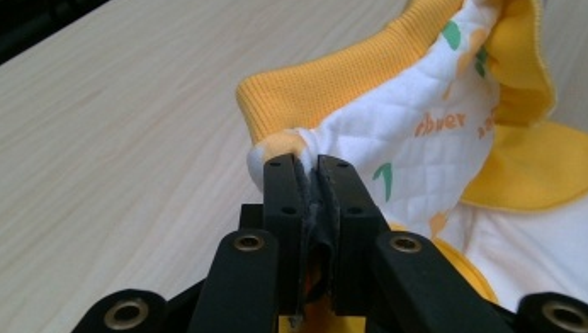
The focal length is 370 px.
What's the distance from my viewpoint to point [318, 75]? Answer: Around 10.0cm
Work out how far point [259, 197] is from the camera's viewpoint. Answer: Around 22.8cm
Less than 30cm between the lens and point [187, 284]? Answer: Yes
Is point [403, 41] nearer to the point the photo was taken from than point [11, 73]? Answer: Yes
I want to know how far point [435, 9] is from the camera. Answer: Around 11.5cm
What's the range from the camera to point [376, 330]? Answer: Around 7.2cm
